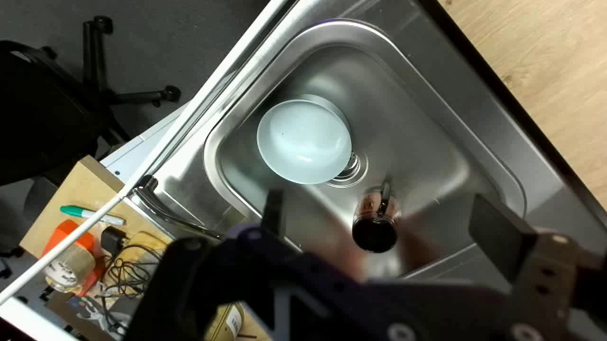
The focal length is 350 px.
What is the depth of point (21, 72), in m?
1.026
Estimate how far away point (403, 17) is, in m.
0.480
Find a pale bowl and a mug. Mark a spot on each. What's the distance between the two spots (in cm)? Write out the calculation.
Pale bowl: pixel (304, 142), depth ≈ 71.1 cm
Mug: pixel (377, 222), depth ≈ 65.4 cm
Gap in the image plane ≈ 20.8 cm
Depth gap = 71.1 - 65.4 = 5.7 cm
Straight-line distance = √(gap in the image plane² + depth gap²) = √(20.8² + 5.7²) = 21.6 cm
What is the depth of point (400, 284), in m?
0.096
